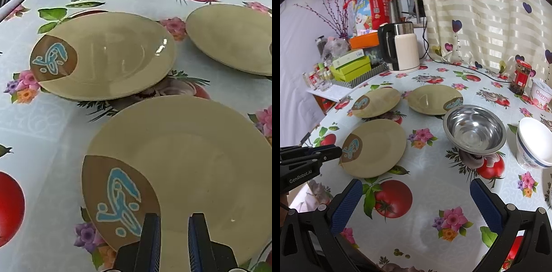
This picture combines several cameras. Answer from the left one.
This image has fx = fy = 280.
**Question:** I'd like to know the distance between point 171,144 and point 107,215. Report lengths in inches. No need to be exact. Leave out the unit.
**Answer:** 3

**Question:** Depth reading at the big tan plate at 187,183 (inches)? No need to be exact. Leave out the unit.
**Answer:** 8

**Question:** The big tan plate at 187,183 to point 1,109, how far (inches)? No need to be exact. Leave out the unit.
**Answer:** 7

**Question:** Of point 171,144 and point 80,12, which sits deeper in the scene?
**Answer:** point 80,12

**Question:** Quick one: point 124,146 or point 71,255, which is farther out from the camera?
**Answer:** point 124,146

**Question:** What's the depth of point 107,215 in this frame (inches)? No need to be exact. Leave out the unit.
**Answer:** 7

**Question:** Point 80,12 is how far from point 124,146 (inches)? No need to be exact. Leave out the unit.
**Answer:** 9

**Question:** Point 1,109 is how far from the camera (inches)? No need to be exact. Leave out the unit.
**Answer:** 10

